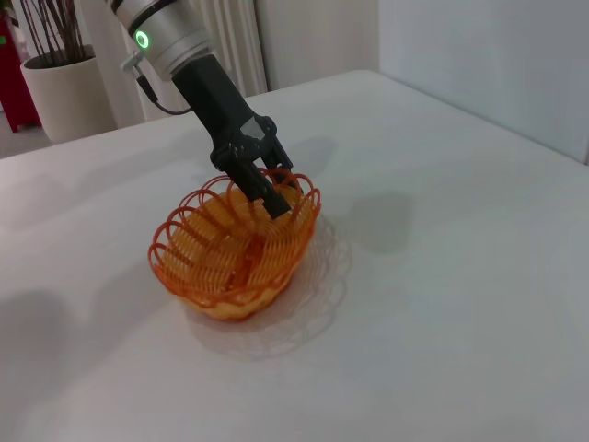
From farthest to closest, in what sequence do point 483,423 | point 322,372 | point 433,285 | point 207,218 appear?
point 207,218 → point 433,285 → point 322,372 → point 483,423

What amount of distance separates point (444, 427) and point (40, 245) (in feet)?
1.328

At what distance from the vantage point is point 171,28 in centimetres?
40.9

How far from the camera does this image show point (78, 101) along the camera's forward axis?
186.3cm

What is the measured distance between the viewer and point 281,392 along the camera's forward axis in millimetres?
343

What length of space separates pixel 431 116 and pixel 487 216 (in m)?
0.240

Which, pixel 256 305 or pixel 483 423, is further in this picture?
pixel 256 305

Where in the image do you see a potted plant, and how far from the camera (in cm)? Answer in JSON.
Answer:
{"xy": [57, 92], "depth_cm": 182.7}

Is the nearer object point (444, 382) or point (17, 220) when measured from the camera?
point (444, 382)

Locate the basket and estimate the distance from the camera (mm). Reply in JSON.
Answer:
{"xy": [175, 272], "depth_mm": 432}

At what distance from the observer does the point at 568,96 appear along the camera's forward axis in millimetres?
532

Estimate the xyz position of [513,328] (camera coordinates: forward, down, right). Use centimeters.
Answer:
(36.5, 6.9, 13.9)

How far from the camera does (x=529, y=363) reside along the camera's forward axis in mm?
340

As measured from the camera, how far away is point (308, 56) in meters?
1.666

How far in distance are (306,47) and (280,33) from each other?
222 mm

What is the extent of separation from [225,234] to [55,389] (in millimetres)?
180

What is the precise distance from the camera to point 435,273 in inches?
16.65

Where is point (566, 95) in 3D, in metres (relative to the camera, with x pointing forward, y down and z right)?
(0.534, -0.120, 0.252)

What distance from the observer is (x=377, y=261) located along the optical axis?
44.6 centimetres
